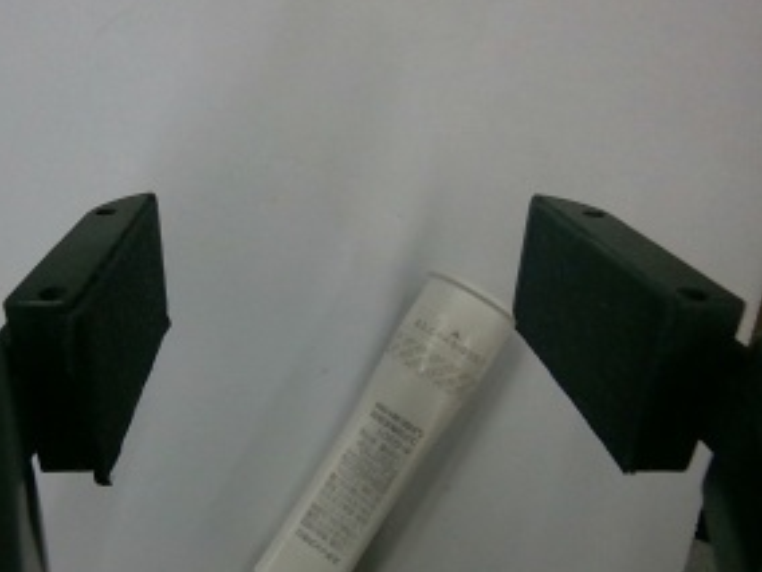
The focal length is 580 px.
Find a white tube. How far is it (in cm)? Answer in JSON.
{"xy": [390, 439], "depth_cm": 14.2}
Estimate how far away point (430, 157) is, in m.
0.174
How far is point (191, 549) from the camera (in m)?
0.166
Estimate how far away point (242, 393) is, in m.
0.171
